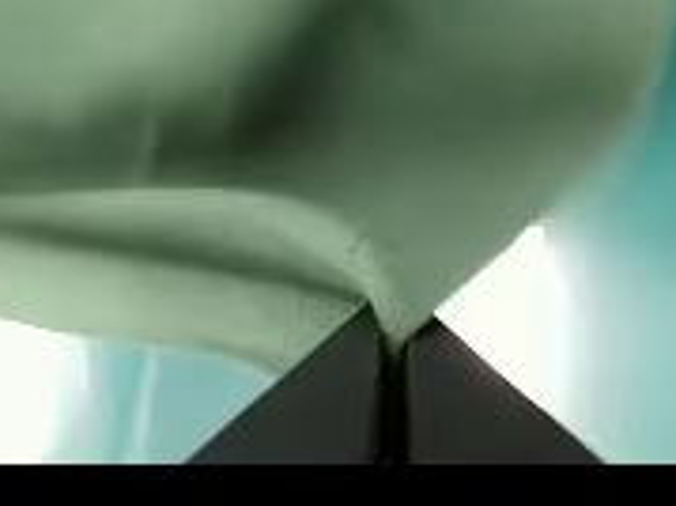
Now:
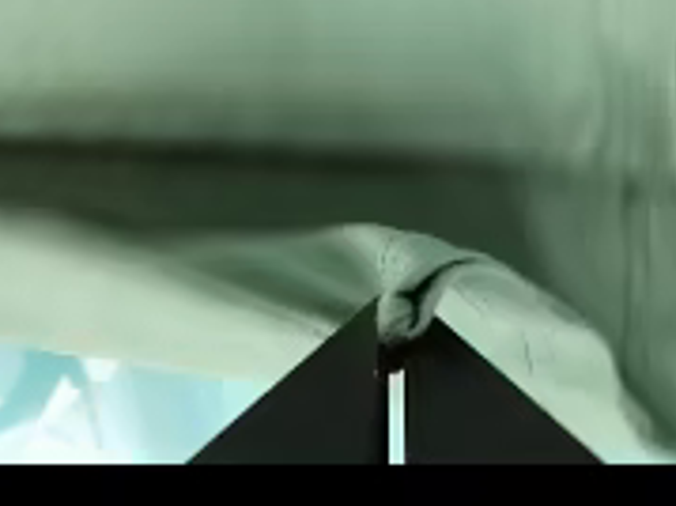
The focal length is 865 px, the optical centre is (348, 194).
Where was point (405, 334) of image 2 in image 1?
on the gripper
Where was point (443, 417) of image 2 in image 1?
on the gripper
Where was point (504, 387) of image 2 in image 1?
on the gripper
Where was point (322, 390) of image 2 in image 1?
on the gripper
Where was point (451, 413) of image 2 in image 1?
on the gripper
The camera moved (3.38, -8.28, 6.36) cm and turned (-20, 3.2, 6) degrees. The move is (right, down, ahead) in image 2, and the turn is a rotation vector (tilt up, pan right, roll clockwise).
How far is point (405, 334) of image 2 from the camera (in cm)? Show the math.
Same point in image 1: it moves with the camera, so can't triangulate
Depth by eye ≈ 14.9 cm
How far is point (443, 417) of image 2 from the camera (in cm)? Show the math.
Same point in image 1: it moves with the camera, so can't triangulate
Depth by eye ≈ 11.7 cm
